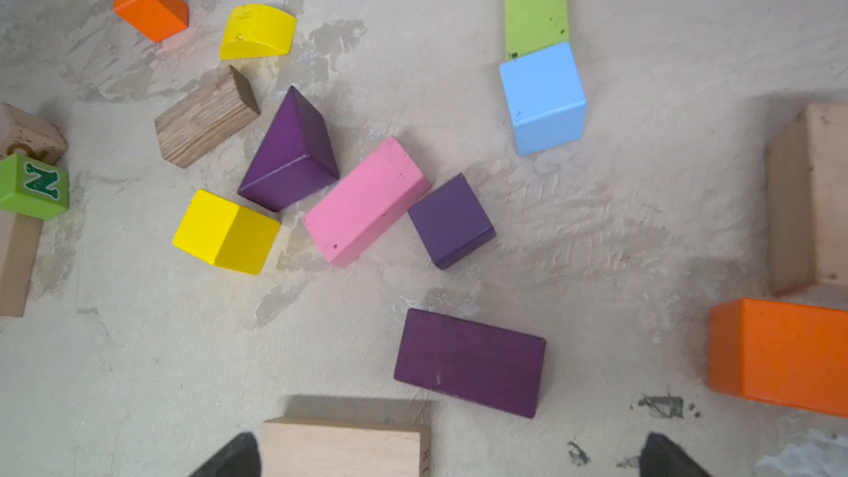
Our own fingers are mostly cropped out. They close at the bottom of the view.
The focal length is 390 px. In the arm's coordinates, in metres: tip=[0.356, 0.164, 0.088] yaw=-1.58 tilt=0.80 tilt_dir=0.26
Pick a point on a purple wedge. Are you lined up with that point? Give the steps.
Purple wedge: pixel (291, 152)
Where the gripper would land if it went straight down: (500, 426)
Offset right in the image ≈ -0.094 m
Offset up in the image ≈ 0.115 m
Image right, in the arm's axes = (cos(yaw), sin(yaw)) = (cos(-1.58), sin(-1.58)) = (-0.009, -1.000)
Image up, in the arm's axes = (-sin(yaw), cos(yaw)) = (1.000, -0.009)
Move = offset right × image right + offset up × image up = -0.094 × (-0.009, -1.000) + 0.115 × (1.000, -0.009) = (0.116, 0.093) m
Goal = tip + move = (0.356, 0.164) + (0.116, 0.093) = (0.472, 0.257) m
Distance to move = √(0.116² + 0.093²) = 0.149 m
Lined up (within 0.02 m)? 0.149 ≥ 0.02, so no
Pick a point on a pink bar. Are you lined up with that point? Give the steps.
Pink bar: pixel (366, 200)
Where the gripper would land if it went straight down: (500, 426)
Offset right in the image ≈ -0.060 m
Offset up in the image ≈ 0.094 m
Image right, in the arm's axes = (cos(yaw), sin(yaw)) = (cos(-1.58), sin(-1.58)) = (-0.009, -1.000)
Image up, in the arm's axes = (-sin(yaw), cos(yaw)) = (1.000, -0.009)
Move = offset right × image right + offset up × image up = -0.060 × (-0.009, -1.000) + 0.094 × (1.000, -0.009) = (0.095, 0.059) m
Goal = tip + move = (0.356, 0.164) + (0.095, 0.059) = (0.451, 0.223) m
Distance to move = √(0.095² + 0.059²) = 0.112 m
Lined up (within 0.02 m)? 0.112 ≥ 0.02, so no
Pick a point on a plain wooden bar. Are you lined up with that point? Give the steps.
Plain wooden bar: pixel (344, 459)
Where the gripper would land if it went straight down: (500, 426)
Offset right in the image ≈ -0.064 m
Offset up in the image ≈ -0.013 m
Image right, in the arm's axes = (cos(yaw), sin(yaw)) = (cos(-1.58), sin(-1.58)) = (-0.009, -1.000)
Image up, in the arm's axes = (-sin(yaw), cos(yaw)) = (1.000, -0.009)
Move = offset right × image right + offset up × image up = -0.064 × (-0.009, -1.000) + (-0.013) × (1.000, -0.009) = (-0.012, 0.064) m
Goal = tip + move = (0.356, 0.164) + (-0.012, 0.064) = (0.344, 0.228) m
Distance to move = √((-0.012)² + 0.064²) = 0.065 m
Lined up (within 0.02 m)? 0.065 ≥ 0.02, so no
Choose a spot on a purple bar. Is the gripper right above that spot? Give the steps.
Purple bar: pixel (469, 362)
Where the gripper would land if it went straight down: (500, 426)
Offset right in the image ≈ -0.010 m
Offset up in the image ≈ 0.024 m
Image right, in the arm's axes = (cos(yaw), sin(yaw)) = (cos(-1.58), sin(-1.58)) = (-0.009, -1.000)
Image up, in the arm's axes = (-sin(yaw), cos(yaw)) = (1.000, -0.009)
Move = offset right × image right + offset up × image up = -0.010 × (-0.009, -1.000) + 0.024 × (1.000, -0.009) = (0.024, 0.010) m
Goal = tip + move = (0.356, 0.164) + (0.024, 0.010) = (0.380, 0.174) m
Distance to move = √(0.024² + 0.010²) = 0.026 m
Lined up (within 0.02 m)? 0.026 ≥ 0.02, so no
